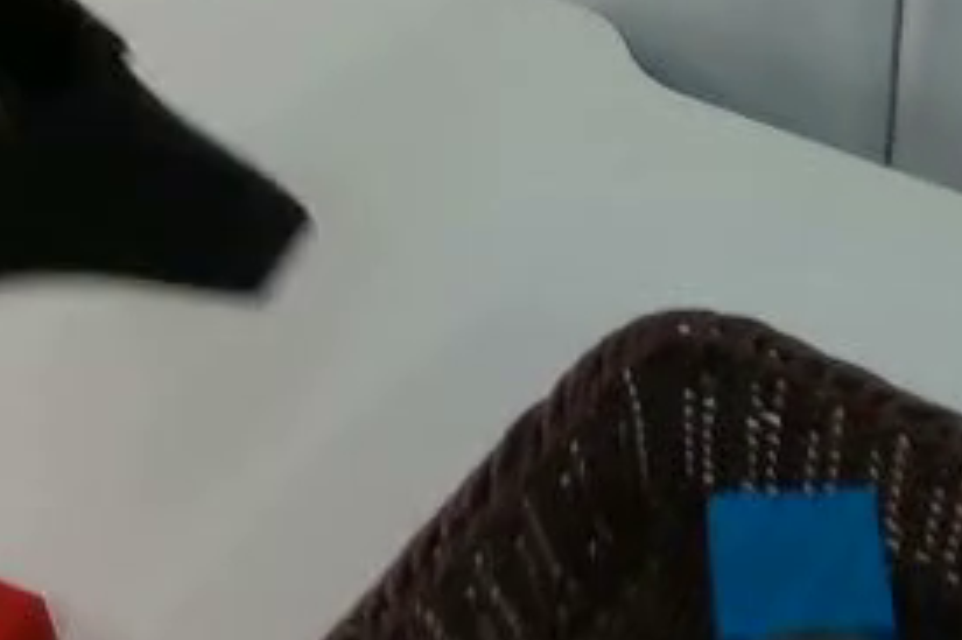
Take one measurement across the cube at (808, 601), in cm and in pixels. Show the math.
Physical span ≈ 5.0 cm
Endpoints: (711, 607), (889, 597)
Span in pixels = √((889 − 711)² + (607 − 597)²) = 178 px
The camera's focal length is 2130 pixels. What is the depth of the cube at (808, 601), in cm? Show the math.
Depth = focal length × physical span ÷ span in pixels = 2130 × 5.0 ÷ 178 = 59.8 cm
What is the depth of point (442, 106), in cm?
85.2
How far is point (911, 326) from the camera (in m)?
0.766
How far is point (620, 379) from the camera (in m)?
0.657
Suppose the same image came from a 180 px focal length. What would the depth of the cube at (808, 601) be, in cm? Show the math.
Depth = focal length × physical span ÷ span in pixels = 180 × 5.0 ÷ 178 = 5.1 cm
